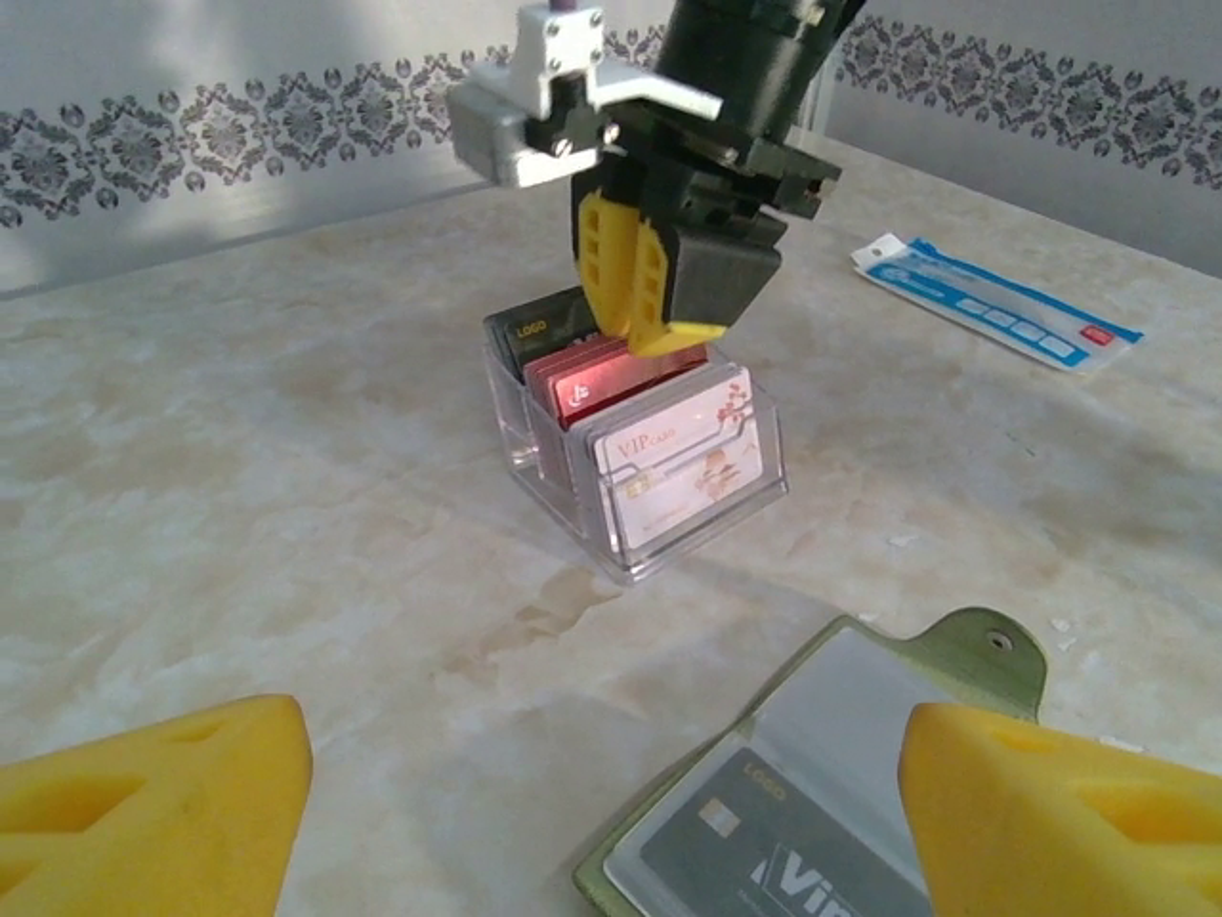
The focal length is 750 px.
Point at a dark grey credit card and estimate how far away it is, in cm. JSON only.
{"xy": [802, 858], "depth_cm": 22.4}
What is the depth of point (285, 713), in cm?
8.9
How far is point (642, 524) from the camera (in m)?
0.32
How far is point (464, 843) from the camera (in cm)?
24.2
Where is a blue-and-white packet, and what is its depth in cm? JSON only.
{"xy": [993, 306], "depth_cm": 51.3}
